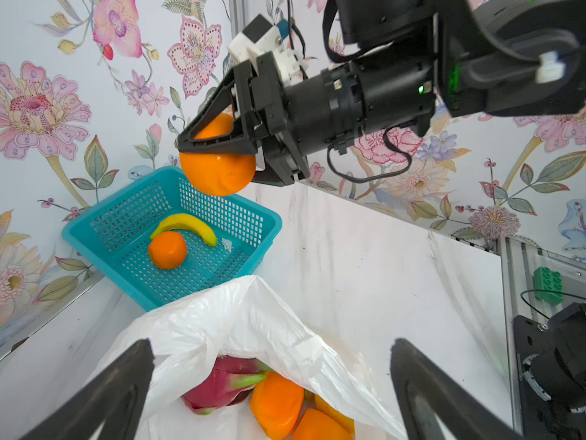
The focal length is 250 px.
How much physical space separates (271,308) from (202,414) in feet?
0.630

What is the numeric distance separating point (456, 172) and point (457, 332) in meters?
0.330

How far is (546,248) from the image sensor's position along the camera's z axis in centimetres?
60.7

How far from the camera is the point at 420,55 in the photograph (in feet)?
0.581

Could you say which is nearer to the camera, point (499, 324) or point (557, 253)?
point (499, 324)

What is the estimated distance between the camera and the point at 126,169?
1.680 ft

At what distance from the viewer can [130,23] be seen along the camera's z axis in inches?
16.59

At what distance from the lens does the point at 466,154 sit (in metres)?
0.573

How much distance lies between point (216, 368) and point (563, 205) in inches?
28.10

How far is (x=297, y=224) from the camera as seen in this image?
0.619 m

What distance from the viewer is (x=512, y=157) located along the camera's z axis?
21.27 inches

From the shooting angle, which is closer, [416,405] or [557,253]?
[416,405]

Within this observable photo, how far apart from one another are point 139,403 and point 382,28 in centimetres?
21.9

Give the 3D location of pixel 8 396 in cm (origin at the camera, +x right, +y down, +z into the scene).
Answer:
(-42.3, 24.6, 33.7)

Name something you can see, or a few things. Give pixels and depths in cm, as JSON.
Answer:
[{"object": "pink-red dragon fruit", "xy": [220, 384], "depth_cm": 30.7}]

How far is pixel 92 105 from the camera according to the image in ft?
1.359

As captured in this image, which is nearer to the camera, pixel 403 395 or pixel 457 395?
pixel 457 395

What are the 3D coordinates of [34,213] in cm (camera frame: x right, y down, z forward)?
(-44.9, -1.0, 39.0)
